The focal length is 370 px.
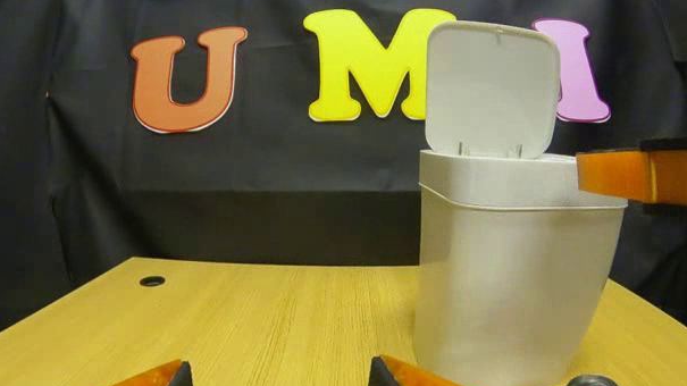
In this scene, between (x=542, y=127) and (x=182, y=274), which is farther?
(x=182, y=274)

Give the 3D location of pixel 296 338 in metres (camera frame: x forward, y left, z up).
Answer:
(0.446, 0.057, -0.221)

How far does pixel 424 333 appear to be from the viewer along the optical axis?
0.373 m

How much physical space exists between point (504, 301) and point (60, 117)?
38.32 inches

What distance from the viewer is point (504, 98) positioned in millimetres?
428

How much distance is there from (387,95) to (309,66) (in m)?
0.182

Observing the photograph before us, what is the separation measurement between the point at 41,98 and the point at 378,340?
0.953 meters

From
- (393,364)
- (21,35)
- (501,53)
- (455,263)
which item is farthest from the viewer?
(21,35)

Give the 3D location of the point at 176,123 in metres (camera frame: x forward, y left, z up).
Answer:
(0.723, 0.359, 0.181)

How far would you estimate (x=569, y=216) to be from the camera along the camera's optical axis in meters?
0.268

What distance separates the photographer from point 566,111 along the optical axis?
0.663 meters

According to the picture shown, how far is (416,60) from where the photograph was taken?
0.726 metres

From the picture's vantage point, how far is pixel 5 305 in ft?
1.694

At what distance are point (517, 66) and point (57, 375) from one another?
723 millimetres

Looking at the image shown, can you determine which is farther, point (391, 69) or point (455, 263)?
point (391, 69)

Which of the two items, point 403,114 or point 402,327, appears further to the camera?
point 403,114

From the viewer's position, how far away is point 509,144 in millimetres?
440

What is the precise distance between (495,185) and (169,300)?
53.3cm

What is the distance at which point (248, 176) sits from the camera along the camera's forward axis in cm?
74.0

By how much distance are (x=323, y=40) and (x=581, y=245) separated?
2.211 ft

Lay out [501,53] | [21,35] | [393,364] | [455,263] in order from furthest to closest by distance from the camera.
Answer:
[21,35] → [501,53] → [455,263] → [393,364]

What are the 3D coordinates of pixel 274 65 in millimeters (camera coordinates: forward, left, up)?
(739, 141, 319)

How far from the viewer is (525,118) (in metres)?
0.430
